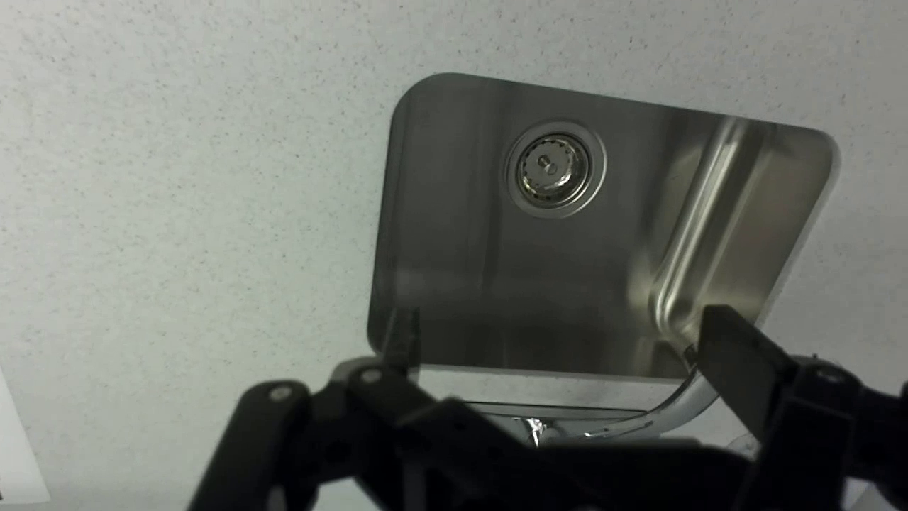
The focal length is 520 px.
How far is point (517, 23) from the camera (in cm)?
35.7
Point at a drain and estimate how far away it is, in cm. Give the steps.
Pixel: (556, 160)
Edge pixels: (506, 169), (604, 169)
Apparent size = 604 - 506 = 98 px
True size ≈ 11.2 cm
Depth = focal length × true size / apparent size = 520 × 11.2 / 98 = 59.4 cm
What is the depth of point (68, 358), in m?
0.448
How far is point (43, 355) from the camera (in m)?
0.444
